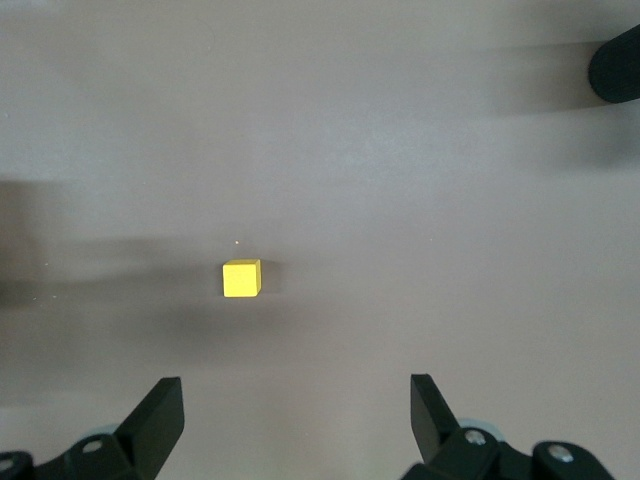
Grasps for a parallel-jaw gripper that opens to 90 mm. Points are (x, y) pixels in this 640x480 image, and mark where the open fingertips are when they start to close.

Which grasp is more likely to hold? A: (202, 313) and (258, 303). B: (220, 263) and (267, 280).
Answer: B

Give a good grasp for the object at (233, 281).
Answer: [[222, 277], [266, 276]]

